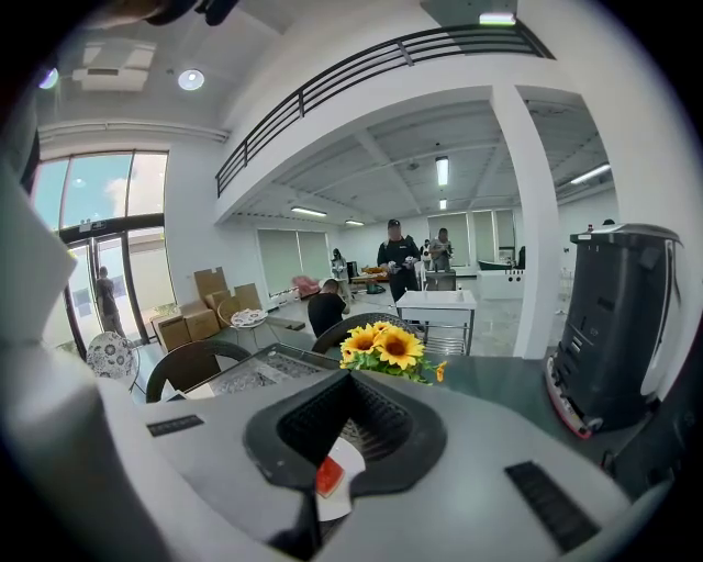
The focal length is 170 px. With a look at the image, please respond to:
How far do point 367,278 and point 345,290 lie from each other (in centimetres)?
121.5

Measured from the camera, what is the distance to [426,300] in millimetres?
1358

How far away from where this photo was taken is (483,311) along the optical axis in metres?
2.503

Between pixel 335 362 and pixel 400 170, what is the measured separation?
329.5cm

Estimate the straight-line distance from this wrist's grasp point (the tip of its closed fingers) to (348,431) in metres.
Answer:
0.274

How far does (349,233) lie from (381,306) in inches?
140.46

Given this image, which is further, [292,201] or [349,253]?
[349,253]

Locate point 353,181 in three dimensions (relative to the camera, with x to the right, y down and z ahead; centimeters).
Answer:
(-1.5, -206.0, 287.8)

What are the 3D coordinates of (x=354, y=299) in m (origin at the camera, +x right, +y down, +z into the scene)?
(0.008, 0.303, 4.481)

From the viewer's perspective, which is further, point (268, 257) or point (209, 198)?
point (268, 257)

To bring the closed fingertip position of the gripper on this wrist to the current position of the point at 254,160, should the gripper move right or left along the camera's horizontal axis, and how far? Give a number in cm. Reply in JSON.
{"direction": "left", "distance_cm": 144.1}

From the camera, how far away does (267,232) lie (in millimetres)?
4231

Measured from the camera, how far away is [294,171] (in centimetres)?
223.0

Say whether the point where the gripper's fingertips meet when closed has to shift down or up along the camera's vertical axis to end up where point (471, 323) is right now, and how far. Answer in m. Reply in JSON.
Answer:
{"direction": "down", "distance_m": 0.219}

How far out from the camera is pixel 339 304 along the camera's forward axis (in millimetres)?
1605

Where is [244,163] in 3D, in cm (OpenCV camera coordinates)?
(-189.9, -217.3, 215.6)

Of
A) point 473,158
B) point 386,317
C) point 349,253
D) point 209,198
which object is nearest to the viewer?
point 386,317

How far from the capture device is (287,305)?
15.493 feet

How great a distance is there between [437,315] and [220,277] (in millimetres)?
3988

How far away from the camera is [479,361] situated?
3.441ft

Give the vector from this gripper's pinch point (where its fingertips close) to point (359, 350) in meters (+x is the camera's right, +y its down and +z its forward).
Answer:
(0.018, 0.061, 0.185)

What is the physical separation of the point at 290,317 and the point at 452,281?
3.563 m

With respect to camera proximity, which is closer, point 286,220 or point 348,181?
point 348,181

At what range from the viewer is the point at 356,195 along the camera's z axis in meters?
3.662

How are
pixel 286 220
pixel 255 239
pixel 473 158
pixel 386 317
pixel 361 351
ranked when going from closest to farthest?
pixel 361 351
pixel 386 317
pixel 473 158
pixel 255 239
pixel 286 220

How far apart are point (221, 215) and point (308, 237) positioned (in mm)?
3111

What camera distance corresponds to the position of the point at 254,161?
1848 mm
